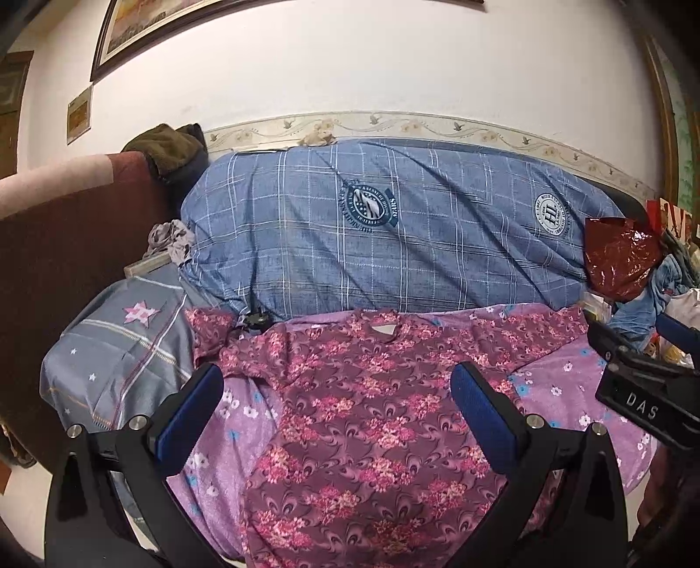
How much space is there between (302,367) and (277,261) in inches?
10.72

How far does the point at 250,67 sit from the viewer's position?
69.2cm

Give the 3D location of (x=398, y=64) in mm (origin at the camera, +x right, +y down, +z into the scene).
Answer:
(209, -748, 662)

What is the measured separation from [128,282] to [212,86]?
2.500 feet

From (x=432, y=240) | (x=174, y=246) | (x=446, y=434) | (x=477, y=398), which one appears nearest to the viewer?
(x=477, y=398)

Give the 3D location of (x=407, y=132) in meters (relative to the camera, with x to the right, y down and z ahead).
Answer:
(0.232, -0.500, 0.755)

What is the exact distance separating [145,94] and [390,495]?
1.488m

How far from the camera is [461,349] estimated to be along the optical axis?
1.670 ft

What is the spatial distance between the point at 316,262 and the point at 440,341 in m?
0.334

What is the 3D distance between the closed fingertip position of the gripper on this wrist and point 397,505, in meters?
0.269

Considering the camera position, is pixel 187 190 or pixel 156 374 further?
pixel 187 190

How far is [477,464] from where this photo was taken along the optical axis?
27.7 centimetres

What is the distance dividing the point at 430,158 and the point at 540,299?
1.554 feet

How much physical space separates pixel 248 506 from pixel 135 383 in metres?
0.268

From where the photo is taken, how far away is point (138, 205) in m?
0.596

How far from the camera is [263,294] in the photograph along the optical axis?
639 millimetres

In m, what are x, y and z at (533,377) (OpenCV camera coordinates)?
(0.382, 0.179, 0.397)

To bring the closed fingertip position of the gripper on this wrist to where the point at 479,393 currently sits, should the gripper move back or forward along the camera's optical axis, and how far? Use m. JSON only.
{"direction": "back", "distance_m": 0.051}

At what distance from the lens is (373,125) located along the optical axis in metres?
0.758

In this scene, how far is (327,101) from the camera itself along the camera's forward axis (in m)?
0.739

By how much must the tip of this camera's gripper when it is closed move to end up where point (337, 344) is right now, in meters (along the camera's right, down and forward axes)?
(0.003, 0.088, 0.425)

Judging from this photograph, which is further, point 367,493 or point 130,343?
point 130,343

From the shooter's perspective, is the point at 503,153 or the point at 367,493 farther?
the point at 503,153

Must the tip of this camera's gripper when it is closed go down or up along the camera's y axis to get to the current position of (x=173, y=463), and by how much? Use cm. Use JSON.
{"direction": "down", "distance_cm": 1.9}

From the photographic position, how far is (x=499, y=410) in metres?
0.067

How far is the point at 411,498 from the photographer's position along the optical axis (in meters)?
0.250

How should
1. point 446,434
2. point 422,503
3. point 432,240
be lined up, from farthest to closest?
point 432,240 → point 446,434 → point 422,503
